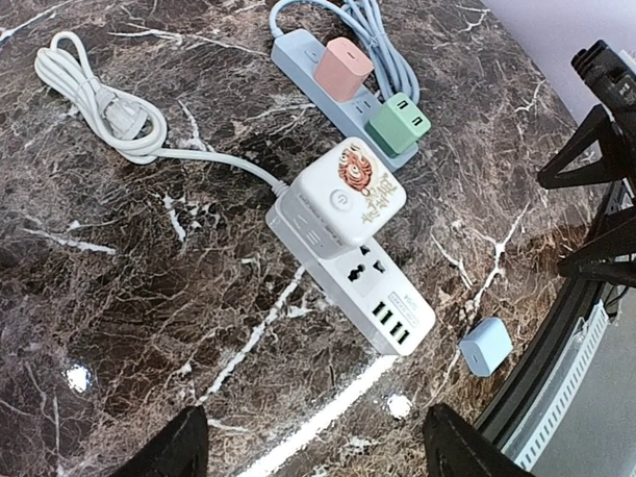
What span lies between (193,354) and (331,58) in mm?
259

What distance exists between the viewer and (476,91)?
435mm

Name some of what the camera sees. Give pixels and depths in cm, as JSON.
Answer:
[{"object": "grey-blue strip", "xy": [300, 58], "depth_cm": 31.0}, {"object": "green charger", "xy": [399, 125], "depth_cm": 27.5}, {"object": "pink charger", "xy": [347, 66], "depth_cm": 26.9}]

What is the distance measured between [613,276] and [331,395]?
0.224m

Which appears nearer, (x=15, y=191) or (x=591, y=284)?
(x=15, y=191)

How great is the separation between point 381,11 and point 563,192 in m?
0.374

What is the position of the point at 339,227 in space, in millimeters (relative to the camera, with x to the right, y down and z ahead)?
(13, -6, 206)

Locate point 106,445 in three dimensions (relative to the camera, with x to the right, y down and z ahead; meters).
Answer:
(-0.154, 0.152, 0.199)

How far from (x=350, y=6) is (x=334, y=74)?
0.535 ft

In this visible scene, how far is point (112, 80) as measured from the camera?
27.0 centimetres

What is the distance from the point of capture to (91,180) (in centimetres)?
24.4

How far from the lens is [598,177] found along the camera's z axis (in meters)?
0.219

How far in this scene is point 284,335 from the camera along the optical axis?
0.267m

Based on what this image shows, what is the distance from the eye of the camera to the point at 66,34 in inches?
9.50

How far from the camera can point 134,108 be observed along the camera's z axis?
226mm

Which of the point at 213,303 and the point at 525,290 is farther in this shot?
the point at 525,290

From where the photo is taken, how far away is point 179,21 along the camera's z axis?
0.309m

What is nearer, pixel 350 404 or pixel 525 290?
pixel 350 404
